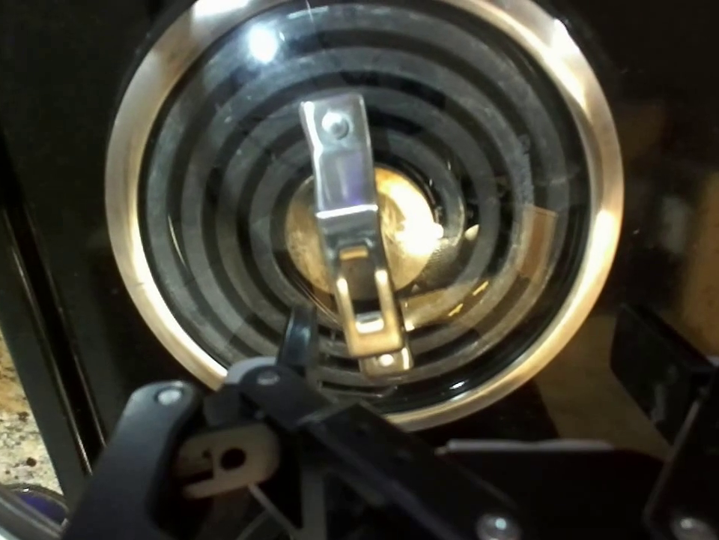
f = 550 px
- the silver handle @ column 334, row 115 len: 9.8cm
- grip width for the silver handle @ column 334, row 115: 1.8cm
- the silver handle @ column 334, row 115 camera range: 16.3cm
